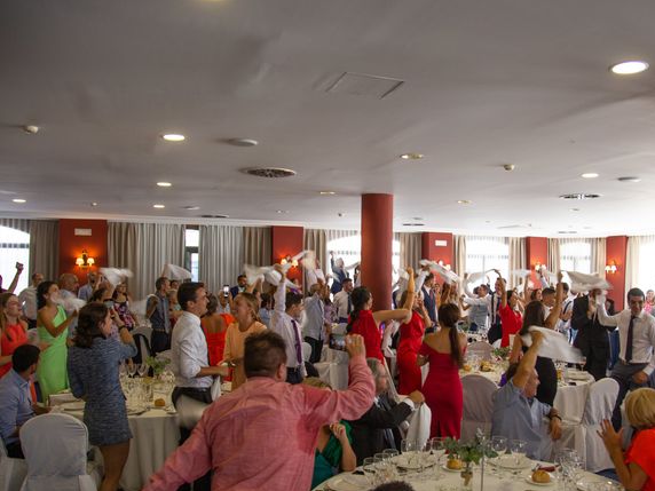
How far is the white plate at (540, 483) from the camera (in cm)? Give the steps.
Edges: (525, 481), (552, 481)
Actual size: about 14.1 cm
Apparent size = 552 - 525 = 27 px
Focal length: about 610 px
Distance = focal length * actual size / apparent size = 610 * 14.1 / 27 = 318.6 cm
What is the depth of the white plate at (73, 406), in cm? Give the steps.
Edges: (61, 407), (84, 406)
Actual size: about 19.4 cm
Apparent size = sqrt((84 - 61)^2 + (407 - 406)^2) = 23 px
Distance = focal length * actual size / apparent size = 610 * 19.4 / 23 = 514.5 cm
